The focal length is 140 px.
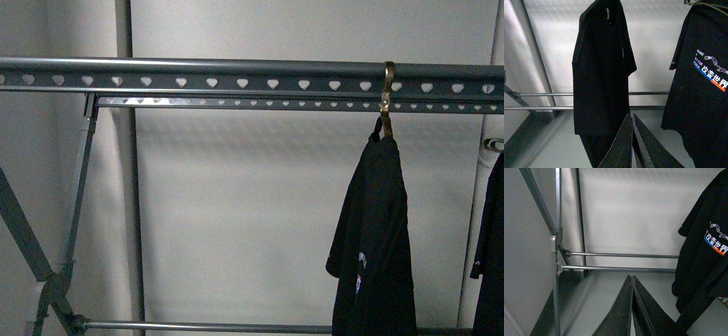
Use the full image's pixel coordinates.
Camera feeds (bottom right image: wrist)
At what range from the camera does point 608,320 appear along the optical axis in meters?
0.062

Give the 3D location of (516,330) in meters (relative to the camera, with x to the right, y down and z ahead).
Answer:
(-0.600, 0.462, 0.834)

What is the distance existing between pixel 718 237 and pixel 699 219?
6.11 inches

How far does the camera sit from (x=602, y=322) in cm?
6.1

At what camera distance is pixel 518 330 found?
84.0cm

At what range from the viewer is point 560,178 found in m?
0.856

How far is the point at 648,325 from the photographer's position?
0.062 metres

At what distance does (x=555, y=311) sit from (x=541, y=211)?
69.6 centimetres

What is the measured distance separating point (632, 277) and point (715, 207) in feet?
2.296

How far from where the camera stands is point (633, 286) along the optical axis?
8.6cm

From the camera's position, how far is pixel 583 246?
1439 millimetres

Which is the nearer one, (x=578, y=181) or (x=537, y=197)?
(x=537, y=197)

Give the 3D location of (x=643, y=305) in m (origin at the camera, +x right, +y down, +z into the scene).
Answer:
(0.014, 0.026, 0.071)

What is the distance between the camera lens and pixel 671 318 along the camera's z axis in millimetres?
64

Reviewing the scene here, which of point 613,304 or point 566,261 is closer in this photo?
point 613,304

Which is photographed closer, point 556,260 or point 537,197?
point 537,197
